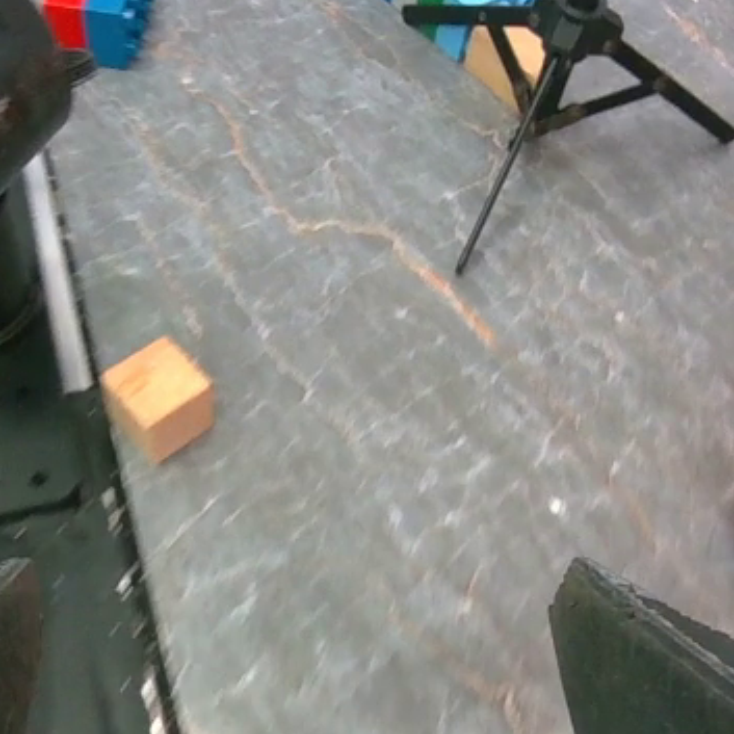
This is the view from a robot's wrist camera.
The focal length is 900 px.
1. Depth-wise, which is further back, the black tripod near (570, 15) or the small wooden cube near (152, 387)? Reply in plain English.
Of the black tripod near (570, 15) and the small wooden cube near (152, 387), the one sitting further away is the black tripod.
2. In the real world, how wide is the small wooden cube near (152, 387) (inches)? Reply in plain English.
The real-world width of the small wooden cube near (152, 387) is close to 1.4 in.
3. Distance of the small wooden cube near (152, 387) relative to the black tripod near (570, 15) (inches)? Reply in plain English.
From the black tripod near (570, 15) to the small wooden cube near (152, 387) it is 10.0 in.
